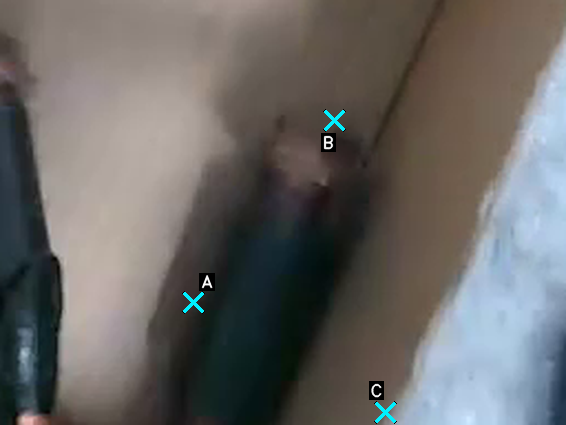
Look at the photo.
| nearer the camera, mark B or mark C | mark C |
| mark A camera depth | 18.0 cm |
